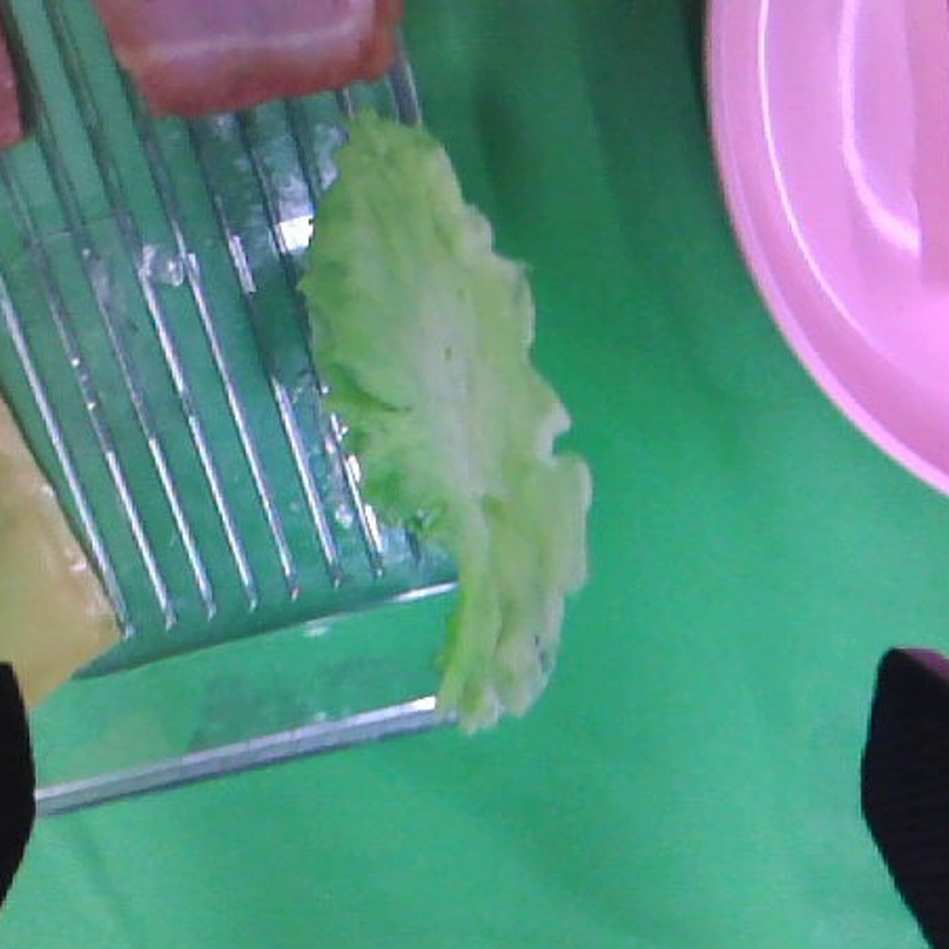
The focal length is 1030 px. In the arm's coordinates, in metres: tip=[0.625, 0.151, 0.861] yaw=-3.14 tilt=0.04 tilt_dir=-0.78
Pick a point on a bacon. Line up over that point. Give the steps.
Bacon: at (202, 57)
Spot straight below the gripper: (455, 407)
Error right in the image ≈ -0.055 m
Error up in the image ≈ 0.077 m
Image right, in the arm's axes = (cos(yaw), sin(yaw)) = (cos(-3.14), sin(-3.14)) = (-1.000, -0.002)
Image up, in the arm's axes = (-sin(yaw), cos(yaw)) = (0.002, -1.000)
Move = error right × image right + error up × image up = -0.055 × (-1.000, -0.002) + 0.077 × (0.002, -1.000) = (0.055, -0.077) m
Target = tip + move = (0.625, 0.151) + (0.055, -0.077) = (0.680, 0.074) m
Length of the move = √(0.055² + (-0.077)²) = 0.095 m
Lined up before moving (within 0.02 m)? 0.095 ≥ 0.02, so no
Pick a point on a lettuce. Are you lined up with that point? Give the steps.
Lettuce: at (486, 498)
Spot straight below the gripper: (455, 407)
Error right in the image ≈ 0.005 m
Error up in the image ≈ 0.009 m, after correcting for the viewing angle (in raw pixels, the point is below the landing spot)
Image right, in the arm's axes = (cos(yaw), sin(yaw)) = (cos(-3.14), sin(-3.14)) = (-1.000, -0.002)
Image up, in the arm's axes = (-sin(yaw), cos(yaw)) = (0.002, -1.000)
Move = error right × image right + error up × image up = 0.005 × (-1.000, -0.002) + 0.009 × (0.002, -1.000) = (-0.005, -0.009) m
Target = tip + move = (0.625, 0.151) + (-0.005, -0.009) = (0.620, 0.142) m
Length of the move = √((-0.005)² + (-0.009)²) = 0.010 m
Lined up (within 0.02 m)? 0.010 < 0.02, so yes
